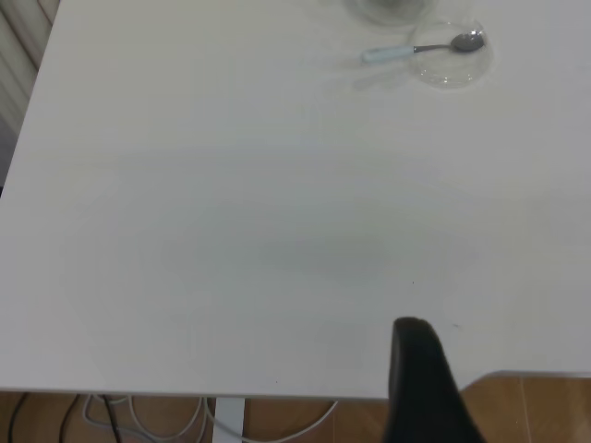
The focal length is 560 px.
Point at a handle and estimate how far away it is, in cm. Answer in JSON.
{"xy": [380, 54], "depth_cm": 58.1}
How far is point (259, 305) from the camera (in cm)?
47.4
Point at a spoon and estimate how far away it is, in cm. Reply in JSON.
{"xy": [468, 41], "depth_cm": 58.3}
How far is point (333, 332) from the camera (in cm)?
46.1
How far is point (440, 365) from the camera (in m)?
0.101
